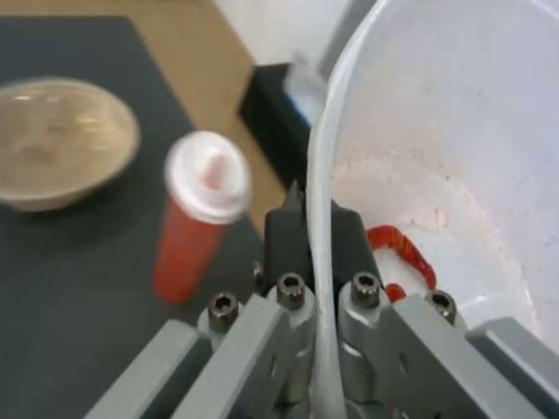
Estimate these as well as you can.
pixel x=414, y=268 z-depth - 19.8 cm
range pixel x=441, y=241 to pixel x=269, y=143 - 50.9 cm
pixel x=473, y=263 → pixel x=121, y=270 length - 42.0 cm
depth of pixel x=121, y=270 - 45.8 cm
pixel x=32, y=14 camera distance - 58.2 cm
